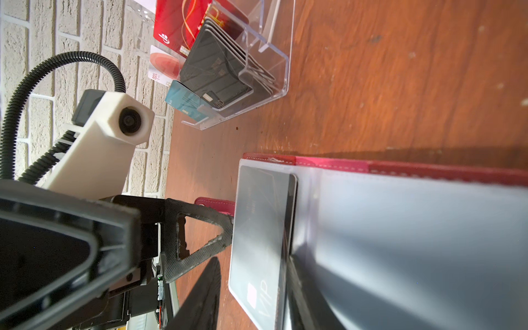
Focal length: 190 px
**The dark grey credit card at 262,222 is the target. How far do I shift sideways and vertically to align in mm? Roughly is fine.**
right by 7 mm / up by 5 mm

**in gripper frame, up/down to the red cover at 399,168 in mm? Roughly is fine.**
up by 57 mm

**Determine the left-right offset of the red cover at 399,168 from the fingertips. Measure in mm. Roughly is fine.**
right by 50 mm

